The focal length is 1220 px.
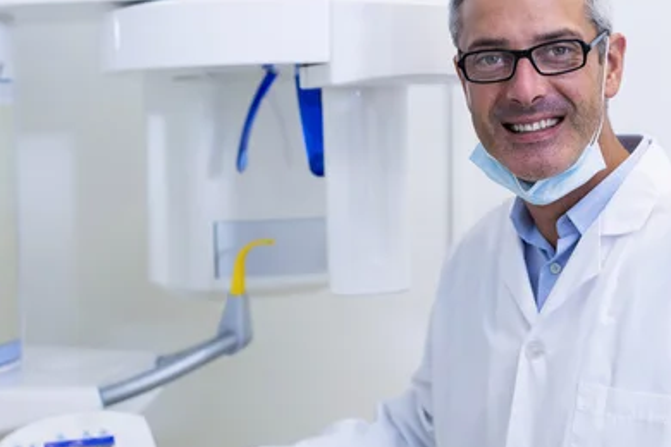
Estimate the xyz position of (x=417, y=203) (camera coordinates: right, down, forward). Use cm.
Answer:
(13, -3, 188)

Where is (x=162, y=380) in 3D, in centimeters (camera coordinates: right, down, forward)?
(-20, 18, 144)

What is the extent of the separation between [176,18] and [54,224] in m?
0.75

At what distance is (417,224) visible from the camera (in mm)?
1882

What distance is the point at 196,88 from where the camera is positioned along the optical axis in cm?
143

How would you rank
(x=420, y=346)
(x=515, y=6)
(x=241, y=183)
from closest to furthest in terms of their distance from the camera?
(x=515, y=6), (x=241, y=183), (x=420, y=346)

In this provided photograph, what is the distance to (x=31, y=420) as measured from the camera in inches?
53.7

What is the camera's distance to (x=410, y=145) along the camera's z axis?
1867 mm

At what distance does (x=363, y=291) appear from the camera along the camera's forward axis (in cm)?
137

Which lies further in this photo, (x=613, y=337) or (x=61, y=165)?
(x=61, y=165)

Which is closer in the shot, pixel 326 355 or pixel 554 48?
pixel 554 48

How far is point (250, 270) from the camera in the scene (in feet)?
4.75

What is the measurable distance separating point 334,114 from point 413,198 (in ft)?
1.88

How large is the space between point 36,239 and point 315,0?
0.85 m

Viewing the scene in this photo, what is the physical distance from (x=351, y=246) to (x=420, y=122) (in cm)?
56

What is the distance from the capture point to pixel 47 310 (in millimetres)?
1939

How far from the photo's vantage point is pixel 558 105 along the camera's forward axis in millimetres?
1126

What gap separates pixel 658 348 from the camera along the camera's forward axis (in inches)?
43.2

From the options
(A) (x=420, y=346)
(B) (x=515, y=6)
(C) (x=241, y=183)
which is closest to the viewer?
(B) (x=515, y=6)

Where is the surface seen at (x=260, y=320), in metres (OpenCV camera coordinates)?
(-0.12, 0.15, 1.91)

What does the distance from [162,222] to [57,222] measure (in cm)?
53

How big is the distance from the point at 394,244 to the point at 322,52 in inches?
9.9
